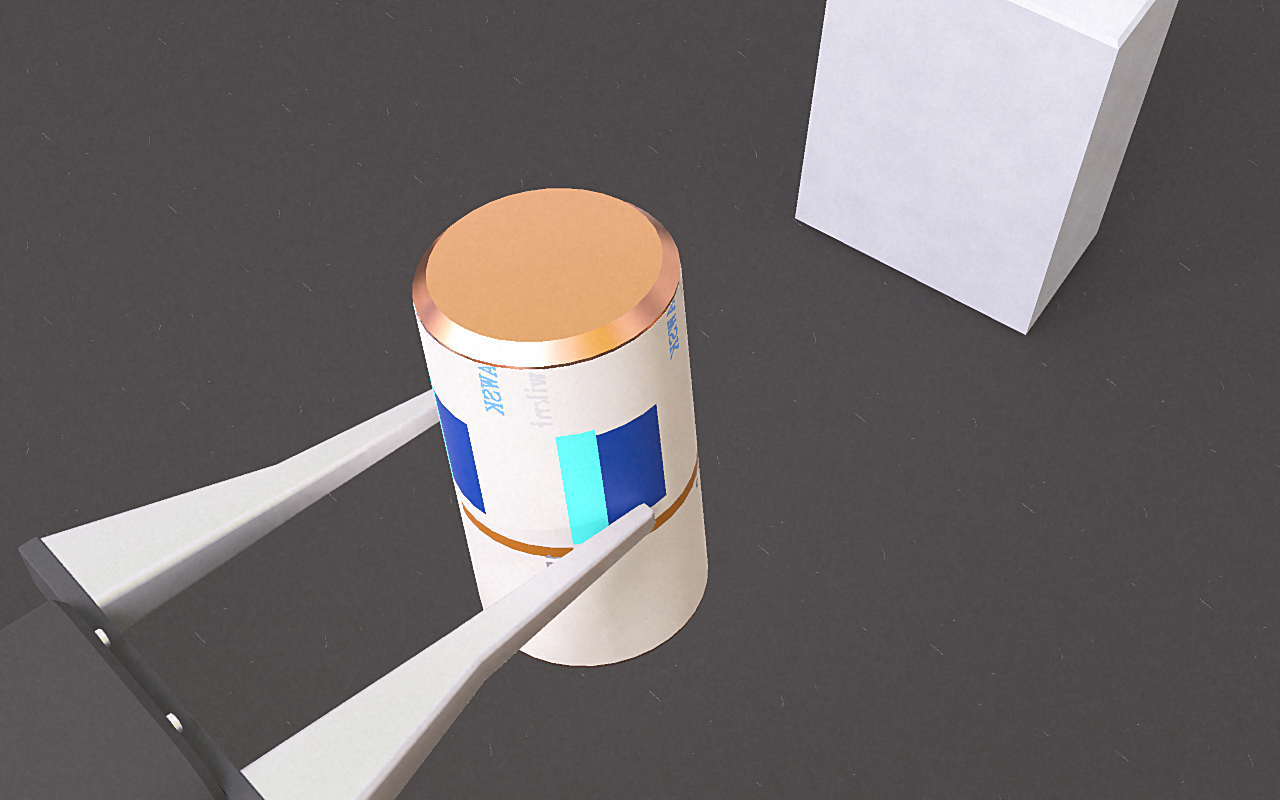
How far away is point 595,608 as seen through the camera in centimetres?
48.3

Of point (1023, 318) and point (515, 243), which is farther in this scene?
point (1023, 318)

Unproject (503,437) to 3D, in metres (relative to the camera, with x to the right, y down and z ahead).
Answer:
(-0.033, 0.009, 0.441)

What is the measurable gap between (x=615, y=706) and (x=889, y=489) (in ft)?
0.991

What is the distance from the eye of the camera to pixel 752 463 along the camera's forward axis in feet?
4.987

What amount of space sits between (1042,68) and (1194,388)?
357 millimetres

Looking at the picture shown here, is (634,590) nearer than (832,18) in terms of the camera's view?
Yes

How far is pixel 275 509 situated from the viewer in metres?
0.472

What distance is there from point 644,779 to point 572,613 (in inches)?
35.26

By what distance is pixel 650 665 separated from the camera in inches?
55.39

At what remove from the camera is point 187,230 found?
165.2 centimetres

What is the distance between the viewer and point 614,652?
1.631 feet

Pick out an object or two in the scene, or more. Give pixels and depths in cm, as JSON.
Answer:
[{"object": "can", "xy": [568, 409], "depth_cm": 43.2}]

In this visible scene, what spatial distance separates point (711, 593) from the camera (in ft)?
4.744

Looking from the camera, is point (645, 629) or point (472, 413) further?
point (645, 629)

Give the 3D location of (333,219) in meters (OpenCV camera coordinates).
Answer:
(-0.280, -0.165, 1.665)

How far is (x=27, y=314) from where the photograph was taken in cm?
159.1

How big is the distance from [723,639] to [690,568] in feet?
3.072
